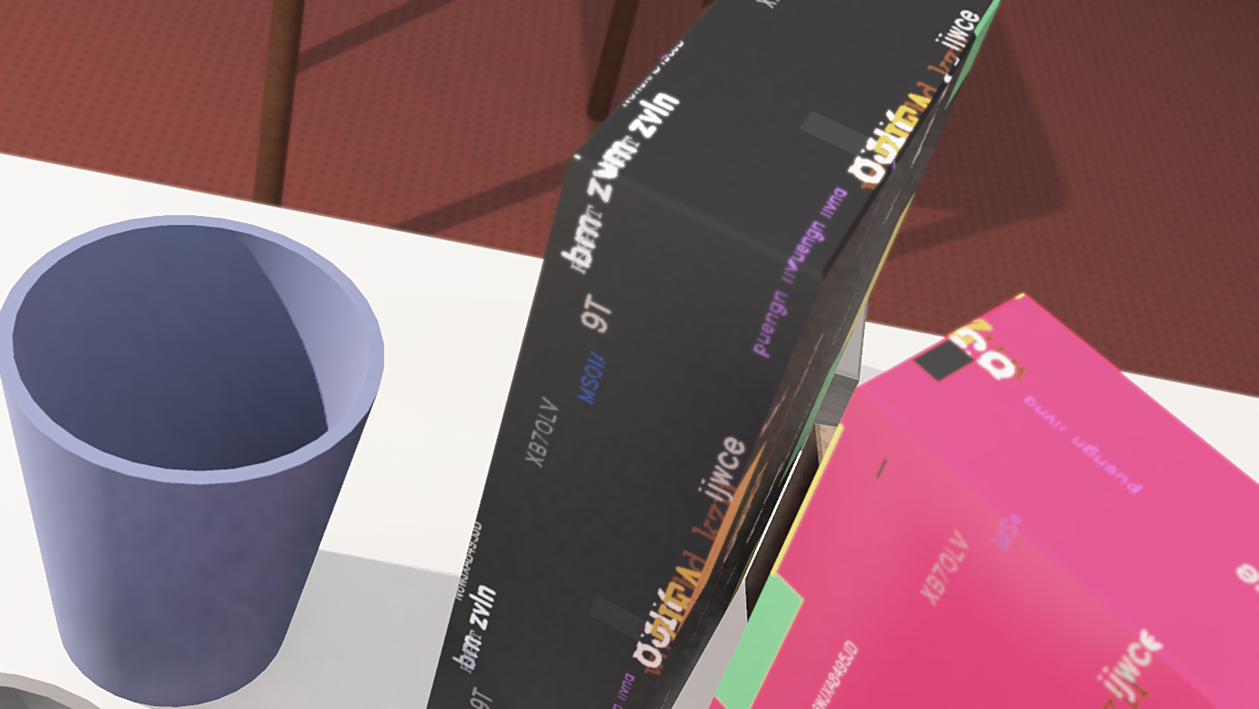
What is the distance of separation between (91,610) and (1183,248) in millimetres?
2037

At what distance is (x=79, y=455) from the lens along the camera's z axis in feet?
0.96

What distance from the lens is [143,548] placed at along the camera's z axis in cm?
31.2

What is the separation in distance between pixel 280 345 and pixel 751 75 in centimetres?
13.7

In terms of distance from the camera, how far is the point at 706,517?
10.61 inches

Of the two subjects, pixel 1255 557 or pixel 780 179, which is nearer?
pixel 1255 557

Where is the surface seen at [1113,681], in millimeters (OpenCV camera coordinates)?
(58, 39, 205)

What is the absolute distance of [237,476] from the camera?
0.30 metres

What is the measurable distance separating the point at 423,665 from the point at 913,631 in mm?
179

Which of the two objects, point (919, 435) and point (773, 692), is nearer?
point (919, 435)

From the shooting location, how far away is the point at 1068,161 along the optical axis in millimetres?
2274

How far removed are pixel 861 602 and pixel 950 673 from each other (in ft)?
0.05

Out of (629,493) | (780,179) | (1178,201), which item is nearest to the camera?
(780,179)

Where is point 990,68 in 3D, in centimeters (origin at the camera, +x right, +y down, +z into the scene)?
(50.7, -40.1, 239.6)

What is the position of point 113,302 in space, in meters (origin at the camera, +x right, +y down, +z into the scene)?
(-0.104, -0.010, 0.344)

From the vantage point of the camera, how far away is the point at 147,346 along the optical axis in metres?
0.36

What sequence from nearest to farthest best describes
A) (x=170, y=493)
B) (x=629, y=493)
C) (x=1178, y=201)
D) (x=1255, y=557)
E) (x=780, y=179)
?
(x=1255, y=557)
(x=780, y=179)
(x=629, y=493)
(x=170, y=493)
(x=1178, y=201)

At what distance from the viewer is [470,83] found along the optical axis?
2.09m

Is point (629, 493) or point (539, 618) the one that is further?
point (539, 618)

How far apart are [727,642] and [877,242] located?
0.14 m

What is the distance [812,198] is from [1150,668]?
8.2cm

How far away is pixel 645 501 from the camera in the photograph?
0.27m

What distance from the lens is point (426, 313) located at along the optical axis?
1.518ft
